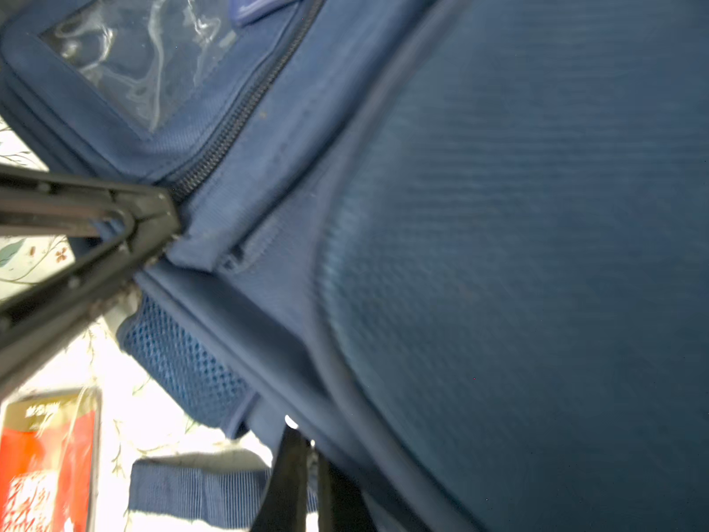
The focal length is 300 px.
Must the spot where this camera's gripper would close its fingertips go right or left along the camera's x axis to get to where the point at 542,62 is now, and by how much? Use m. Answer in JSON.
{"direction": "right", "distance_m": 0.051}

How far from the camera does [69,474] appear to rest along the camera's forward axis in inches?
6.63

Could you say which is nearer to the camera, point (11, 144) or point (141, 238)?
point (141, 238)

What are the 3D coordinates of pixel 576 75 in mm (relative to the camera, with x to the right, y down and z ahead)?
(43, -35, 64)

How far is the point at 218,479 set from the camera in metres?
0.167

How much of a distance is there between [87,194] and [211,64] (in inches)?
2.85

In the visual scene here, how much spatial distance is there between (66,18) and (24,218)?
0.120 meters

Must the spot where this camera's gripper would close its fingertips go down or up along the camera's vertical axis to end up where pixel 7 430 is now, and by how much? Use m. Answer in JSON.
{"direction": "down", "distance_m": 0.060}

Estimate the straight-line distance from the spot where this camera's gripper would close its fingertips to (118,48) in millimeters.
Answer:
181

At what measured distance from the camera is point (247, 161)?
92 millimetres

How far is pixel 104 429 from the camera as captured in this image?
0.590 feet

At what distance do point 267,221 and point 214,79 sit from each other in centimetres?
6.6

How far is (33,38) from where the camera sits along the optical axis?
0.402 ft

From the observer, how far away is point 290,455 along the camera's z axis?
0.073m

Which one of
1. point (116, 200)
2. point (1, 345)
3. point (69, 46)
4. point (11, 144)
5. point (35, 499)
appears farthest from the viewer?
point (11, 144)

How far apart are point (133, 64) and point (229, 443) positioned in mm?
194

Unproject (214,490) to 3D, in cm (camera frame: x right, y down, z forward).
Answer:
(-8.1, 12.1, 16.6)

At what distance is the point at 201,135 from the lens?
0.099 meters

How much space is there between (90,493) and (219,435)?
9.1cm

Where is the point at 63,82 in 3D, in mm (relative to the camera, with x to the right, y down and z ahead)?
(-132, -78, 118)

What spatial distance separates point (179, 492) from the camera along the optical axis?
167 millimetres

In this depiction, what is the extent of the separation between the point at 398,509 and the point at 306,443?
2.5cm

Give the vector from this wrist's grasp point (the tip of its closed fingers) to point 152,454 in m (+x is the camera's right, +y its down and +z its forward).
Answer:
(-0.113, 0.062, 0.079)

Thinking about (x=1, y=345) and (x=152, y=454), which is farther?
(x=152, y=454)

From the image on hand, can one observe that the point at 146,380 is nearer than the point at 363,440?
No

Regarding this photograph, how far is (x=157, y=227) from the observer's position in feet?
0.275

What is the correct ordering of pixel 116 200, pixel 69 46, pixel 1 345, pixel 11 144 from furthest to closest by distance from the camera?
pixel 11 144 → pixel 69 46 → pixel 116 200 → pixel 1 345
